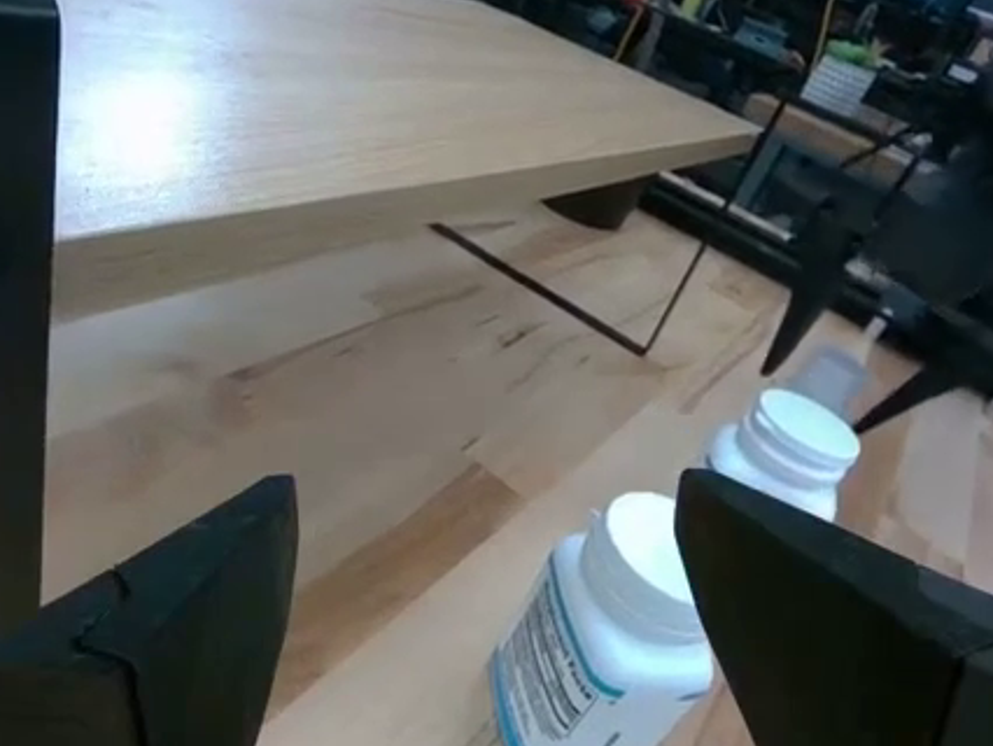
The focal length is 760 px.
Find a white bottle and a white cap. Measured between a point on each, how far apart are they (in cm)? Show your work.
White bottle: pixel (791, 451), depth: about 26.8 cm
White cap: pixel (630, 553), depth: about 18.8 cm
Gap in the image plane: about 8.2 cm
Depth gap = 26.8 - 18.8 = 8.0 cm
Distance = sqrt(gap in the image plane^2 + depth gap^2) = sqrt(8.2^2 + 8.0^2) = 11.5 cm
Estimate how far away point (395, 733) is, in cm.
22.2
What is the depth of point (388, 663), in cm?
24.1
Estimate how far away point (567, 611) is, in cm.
20.4
